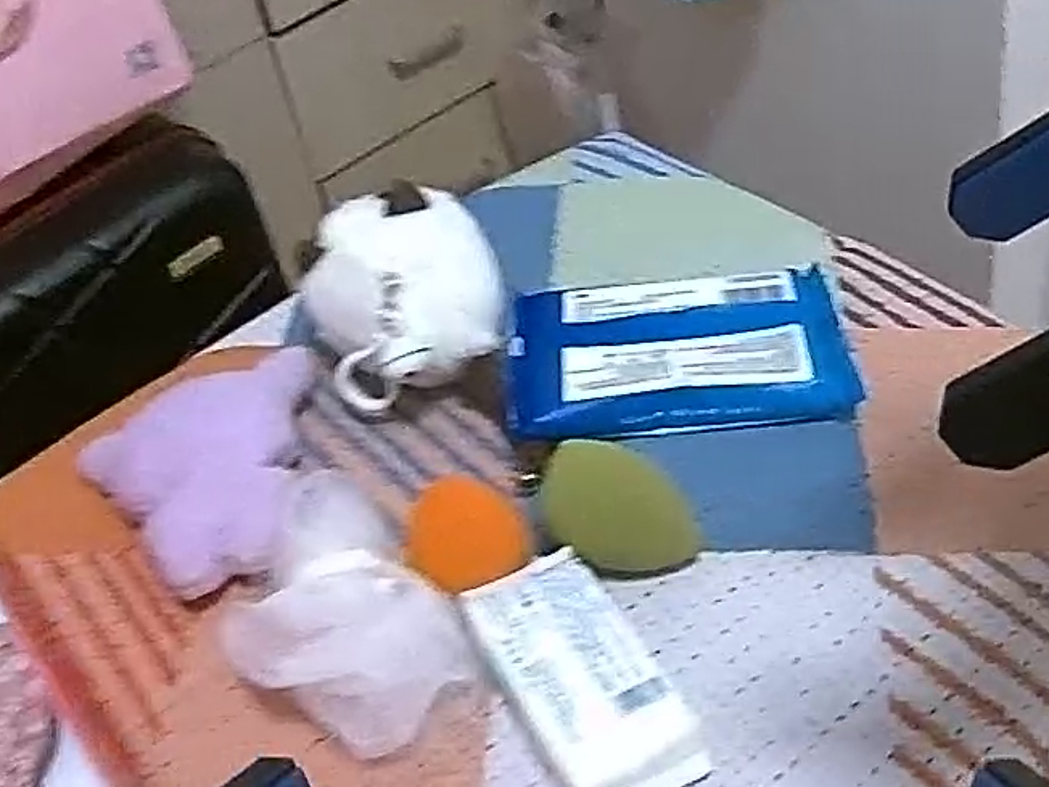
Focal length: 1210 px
Someone told to hand over the left one of the white packet at (584, 688) and the white plush at (403, 293), as seen in this photo, gives the white packet at (584, 688). Was that wrong?

yes

Would pushing the white plush at (403, 293) away from the white packet at (584, 688) send it rightward in this image?

no

Suppose the orange sponge at (467, 535) gets carried past the purple plush at (206, 486) to its far side. Would it go left or right across the image?

left

Which way would a fan aimed from the orange sponge at (467, 535) at the purple plush at (206, 486) push the air, right or left as seen by the camera?

left

Using screen coordinates where y increases downward, is the dy needed to move a cursor from the orange sponge at (467, 535) to the white packet at (584, 688) negative or positive?

positive

